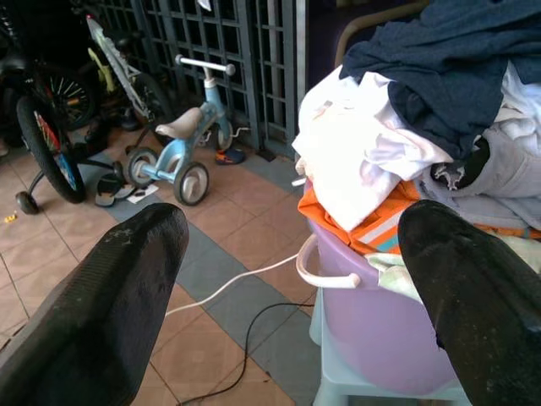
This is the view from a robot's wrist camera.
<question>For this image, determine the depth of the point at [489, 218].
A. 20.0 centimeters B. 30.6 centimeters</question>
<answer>B.</answer>
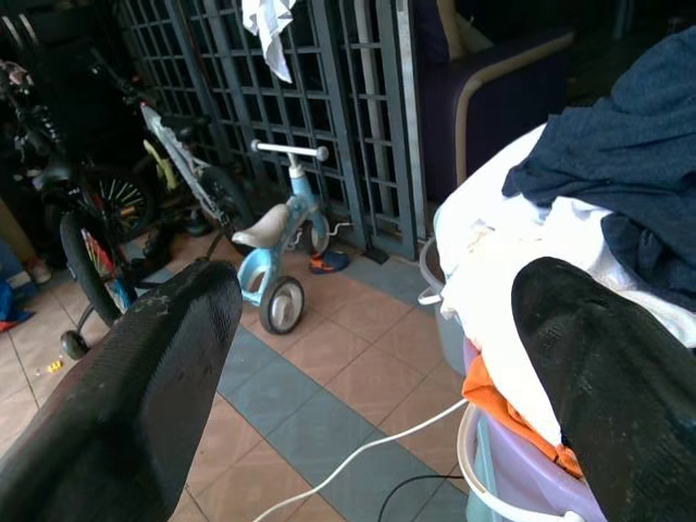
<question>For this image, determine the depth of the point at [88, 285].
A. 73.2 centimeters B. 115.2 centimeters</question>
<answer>B.</answer>
